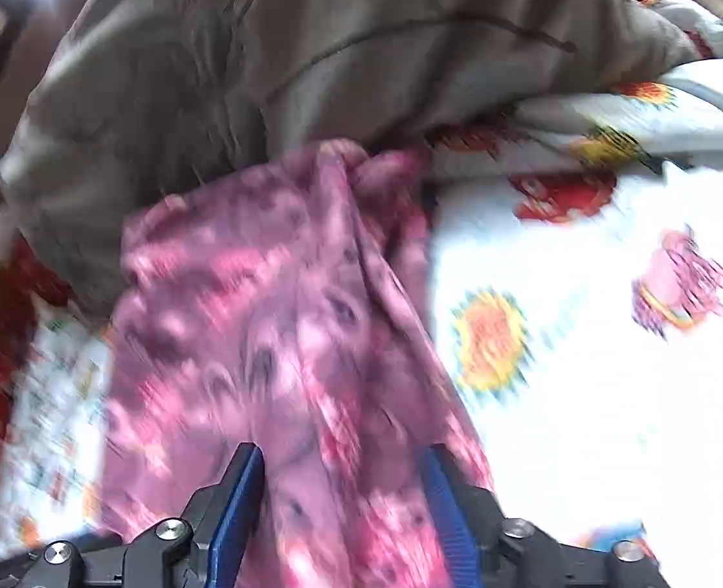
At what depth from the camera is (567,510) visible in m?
0.11

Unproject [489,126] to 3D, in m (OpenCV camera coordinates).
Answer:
(0.068, -0.089, 0.190)

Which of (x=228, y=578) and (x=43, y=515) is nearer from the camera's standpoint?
(x=228, y=578)

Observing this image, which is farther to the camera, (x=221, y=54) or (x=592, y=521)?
(x=221, y=54)

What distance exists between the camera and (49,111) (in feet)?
0.73

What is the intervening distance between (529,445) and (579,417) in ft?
0.07

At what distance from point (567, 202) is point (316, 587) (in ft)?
0.64

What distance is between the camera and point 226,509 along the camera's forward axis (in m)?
0.08

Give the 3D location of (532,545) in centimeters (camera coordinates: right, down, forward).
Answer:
(3.7, 5.1, 6.5)

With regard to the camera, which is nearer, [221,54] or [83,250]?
[221,54]

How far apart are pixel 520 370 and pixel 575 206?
0.299ft

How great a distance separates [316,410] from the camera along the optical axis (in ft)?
0.37

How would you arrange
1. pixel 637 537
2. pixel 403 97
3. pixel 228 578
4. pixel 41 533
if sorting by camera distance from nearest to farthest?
pixel 228 578
pixel 637 537
pixel 403 97
pixel 41 533

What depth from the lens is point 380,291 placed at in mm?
146

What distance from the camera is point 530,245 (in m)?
0.18

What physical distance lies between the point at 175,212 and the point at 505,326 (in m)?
0.20

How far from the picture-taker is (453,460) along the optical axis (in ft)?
0.34

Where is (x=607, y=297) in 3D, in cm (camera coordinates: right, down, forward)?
(10.6, -0.2, 14.8)

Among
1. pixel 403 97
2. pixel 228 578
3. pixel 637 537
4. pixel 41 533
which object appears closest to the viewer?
pixel 228 578

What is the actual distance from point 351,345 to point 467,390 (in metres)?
0.06

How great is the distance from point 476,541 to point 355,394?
6.0 centimetres

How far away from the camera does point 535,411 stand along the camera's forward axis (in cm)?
14.0

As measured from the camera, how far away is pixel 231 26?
17.5cm
